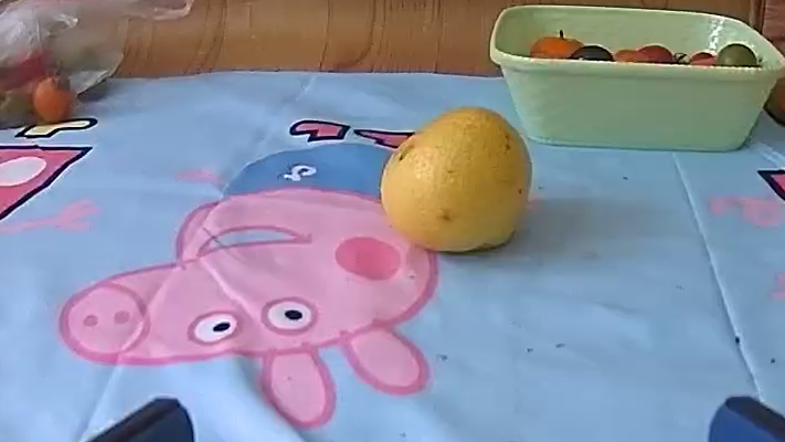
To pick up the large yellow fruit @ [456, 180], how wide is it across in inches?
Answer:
The large yellow fruit @ [456, 180]: about 2.4 inches.
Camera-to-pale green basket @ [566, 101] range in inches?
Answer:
17.4 inches from the camera.
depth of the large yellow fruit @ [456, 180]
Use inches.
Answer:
Roughly 13.0 inches.
